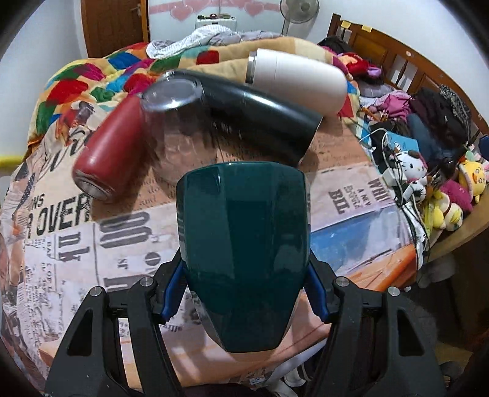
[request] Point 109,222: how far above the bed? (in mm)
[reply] approximately 0 millimetres
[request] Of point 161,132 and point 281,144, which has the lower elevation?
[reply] point 281,144
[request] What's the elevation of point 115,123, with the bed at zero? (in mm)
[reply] approximately 58 millimetres
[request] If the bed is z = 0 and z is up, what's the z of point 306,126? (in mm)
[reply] approximately 56 millimetres
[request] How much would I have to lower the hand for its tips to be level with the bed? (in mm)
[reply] approximately 25 millimetres
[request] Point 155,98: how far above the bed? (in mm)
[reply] approximately 82 millimetres
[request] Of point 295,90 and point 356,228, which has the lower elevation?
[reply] point 356,228
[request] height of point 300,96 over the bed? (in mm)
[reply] approximately 40 millimetres
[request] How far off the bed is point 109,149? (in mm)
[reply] approximately 52 millimetres
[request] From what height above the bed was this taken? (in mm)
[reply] approximately 155 millimetres
